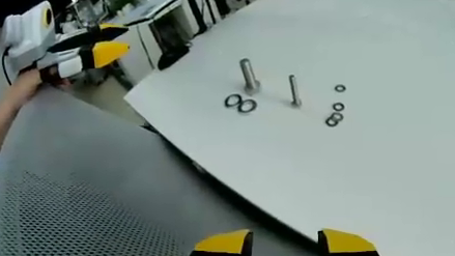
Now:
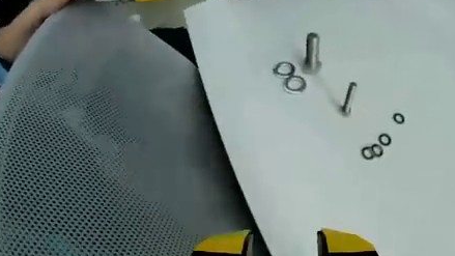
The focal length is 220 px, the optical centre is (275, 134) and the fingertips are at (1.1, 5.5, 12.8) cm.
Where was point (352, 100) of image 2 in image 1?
[297, 91]
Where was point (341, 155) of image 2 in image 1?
[308, 136]
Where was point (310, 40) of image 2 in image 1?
[243, 66]
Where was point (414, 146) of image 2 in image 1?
[365, 102]
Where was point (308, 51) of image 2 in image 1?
[245, 76]
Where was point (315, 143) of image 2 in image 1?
[286, 137]
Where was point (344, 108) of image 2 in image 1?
[295, 102]
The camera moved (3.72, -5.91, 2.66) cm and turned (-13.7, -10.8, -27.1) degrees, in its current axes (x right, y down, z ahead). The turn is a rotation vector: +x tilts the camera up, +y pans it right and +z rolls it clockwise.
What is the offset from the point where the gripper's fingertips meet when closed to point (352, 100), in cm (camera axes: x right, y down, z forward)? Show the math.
Match in image 1: (297, 91)
Lens distortion: small
Without the rotation = (297, 91) rotated by (13.7, 10.8, 27.1) degrees = (375, 59)
Shift in y = 59 - 100 = -41 px
Pixels from centre = 59 - 134 = -75 px
Depth = (focal length * move down - pixels from centre * move ahead) / shift = (220 * (-5.91) - (-75) * 2.66) / (-41) = (-1300.2 - (-199.5)) / (-41) = -1100.7 / (-41) = 26.8 cm
Right of the camera ≈ 9.9 cm
Down from the camera ≈ -4.4 cm
From the fingertips = (right, down, depth) - fingertips = (9.9, -4.4, 26.8) - (1.1, 5.5, 12.8) = (8.8, -9.9, 14.0) cm
Between the fingers? no
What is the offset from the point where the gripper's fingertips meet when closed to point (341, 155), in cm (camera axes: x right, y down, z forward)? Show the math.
Match in image 1: (308, 136)
Lens distortion: small
Without the rotation = (308, 136) rotated by (13.7, 10.8, 27.1) degrees = (360, 109)
Shift in y = 109 - 155 = -46 px
Pixels from centre = 109 - 134 = -25 px
Depth = (focal length * move down - pixels from centre * move ahead) / shift = (220 * (-5.91) - (-25) * 2.66) / (-46) = (-1300.2 - (-66.5)) / (-46) = -1233.7 / (-46) = 26.8 cm
Right of the camera ≈ 8.3 cm
Down from the camera ≈ 2.6 cm
From the fingertips = (right, down, depth) - fingertips = (8.3, 2.6, 26.8) - (1.1, 5.5, 12.8) = (7.2, -2.9, 14.0) cm
Between the fingers? no
